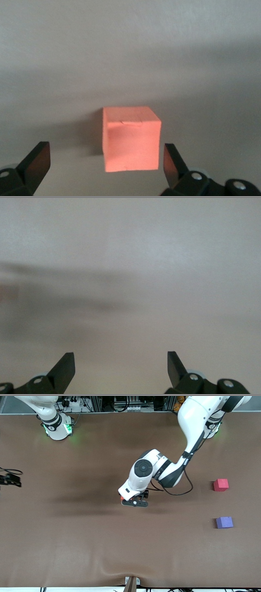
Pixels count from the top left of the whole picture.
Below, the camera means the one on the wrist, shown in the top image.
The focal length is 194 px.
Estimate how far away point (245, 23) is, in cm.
26.6
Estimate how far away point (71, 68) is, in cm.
24.7
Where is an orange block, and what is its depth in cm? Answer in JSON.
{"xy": [130, 138], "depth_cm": 21.1}
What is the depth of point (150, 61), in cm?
25.8
